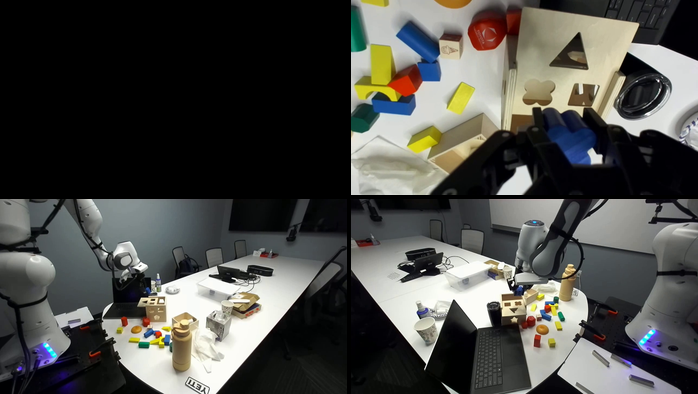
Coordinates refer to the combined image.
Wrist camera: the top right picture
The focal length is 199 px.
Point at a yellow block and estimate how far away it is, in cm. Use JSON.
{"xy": [382, 65], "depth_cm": 32.4}
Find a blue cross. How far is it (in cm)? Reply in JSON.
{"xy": [572, 139], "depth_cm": 13.6}
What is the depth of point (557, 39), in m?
0.207
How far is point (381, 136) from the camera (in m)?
0.427
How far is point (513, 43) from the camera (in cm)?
26.7
